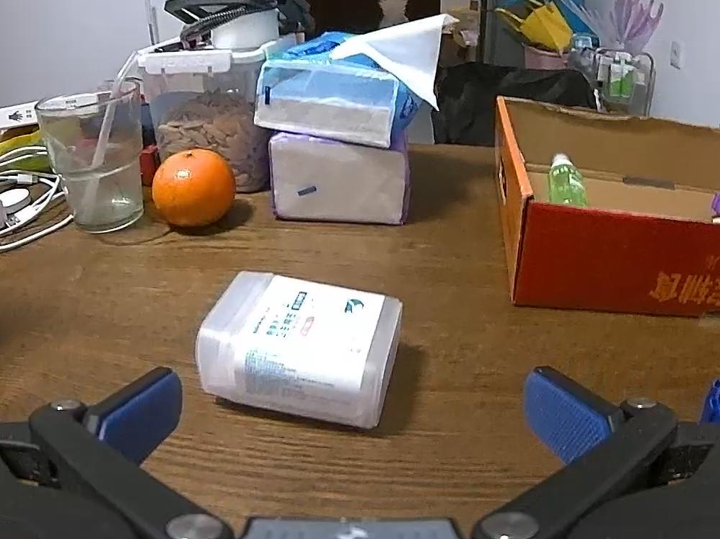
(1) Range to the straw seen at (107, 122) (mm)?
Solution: 371 mm
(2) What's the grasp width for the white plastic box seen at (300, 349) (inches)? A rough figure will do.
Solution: 3 in
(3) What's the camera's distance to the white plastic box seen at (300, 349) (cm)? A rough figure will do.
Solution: 22 cm
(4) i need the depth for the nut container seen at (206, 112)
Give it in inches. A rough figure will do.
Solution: 17 in
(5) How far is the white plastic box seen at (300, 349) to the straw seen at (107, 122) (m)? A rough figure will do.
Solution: 0.26 m
